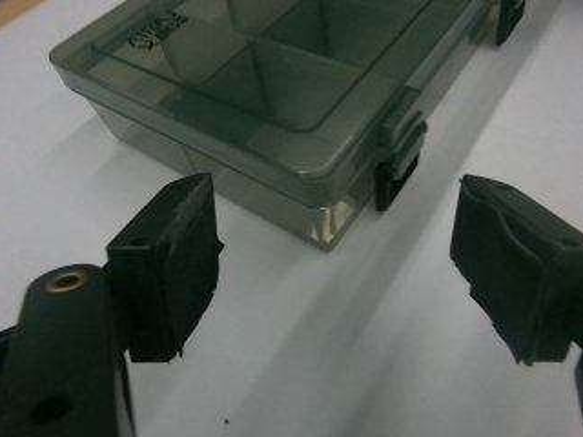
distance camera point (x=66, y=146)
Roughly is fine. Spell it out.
Eight inches.
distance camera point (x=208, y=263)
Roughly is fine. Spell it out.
Four inches.
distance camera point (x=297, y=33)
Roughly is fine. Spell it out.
Seven inches.
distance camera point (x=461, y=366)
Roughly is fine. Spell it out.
Five inches.
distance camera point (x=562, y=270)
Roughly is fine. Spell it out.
Three inches.
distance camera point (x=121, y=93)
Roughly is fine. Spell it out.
Six inches.
